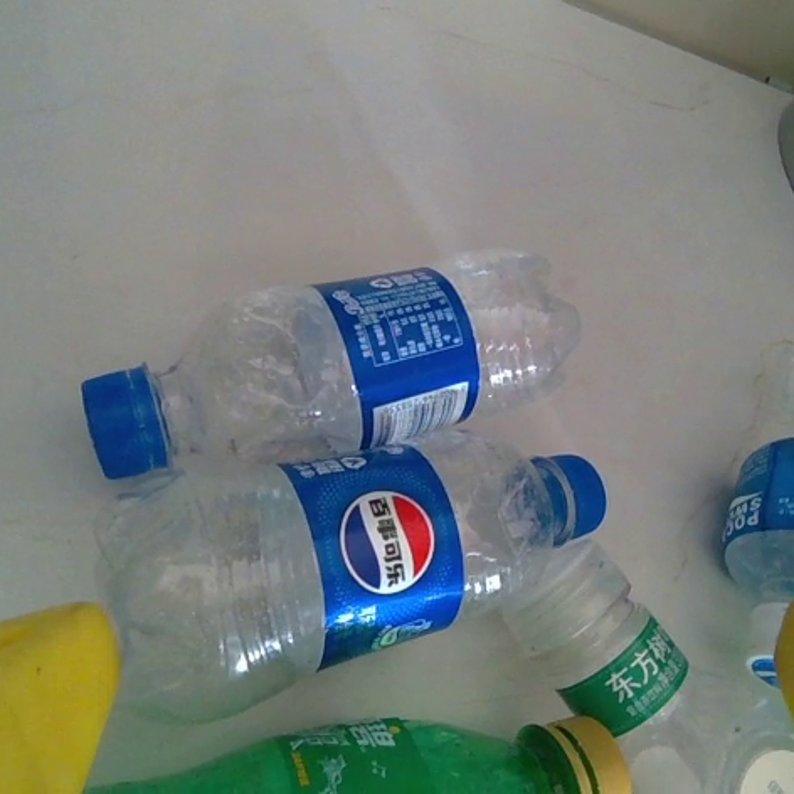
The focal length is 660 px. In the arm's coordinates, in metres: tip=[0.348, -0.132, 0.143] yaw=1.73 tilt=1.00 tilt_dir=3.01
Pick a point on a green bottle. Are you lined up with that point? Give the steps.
Green bottle: pixel (382, 764)
Spot straight below the gripper: (304, 681)
Offset right in the picture: about 0.018 m
Offset up in the picture: about -0.018 m
Picture right, in the arm's axes = (cos(yaw), sin(yaw)) = (cos(1.73), sin(1.73)) = (-0.159, 0.987)
Picture up, in the arm's axes = (-sin(yaw), cos(yaw)) = (-0.987, -0.159)
Move = offset right * picture right + offset up * picture up = 0.018 * (-0.159, 0.987) + (-0.018) * (-0.987, -0.159) = (0.015, 0.021) m
Goal = tip + move = (0.348, -0.132) + (0.015, 0.021) = (0.363, -0.111) m
Length of the move = sqrt(0.015^2 + 0.021^2) = 0.026 m
Lined up (within 0.02 m)? 0.026 >= 0.02, so no
